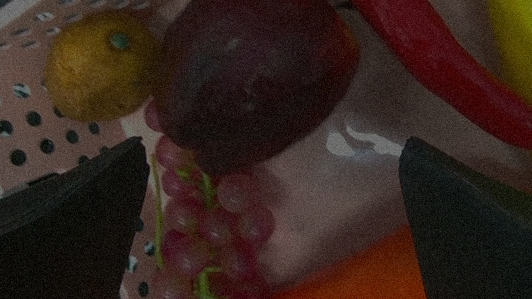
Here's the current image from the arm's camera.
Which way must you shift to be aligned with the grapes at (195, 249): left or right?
Left
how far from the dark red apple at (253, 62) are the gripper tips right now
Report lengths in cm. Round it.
3 cm
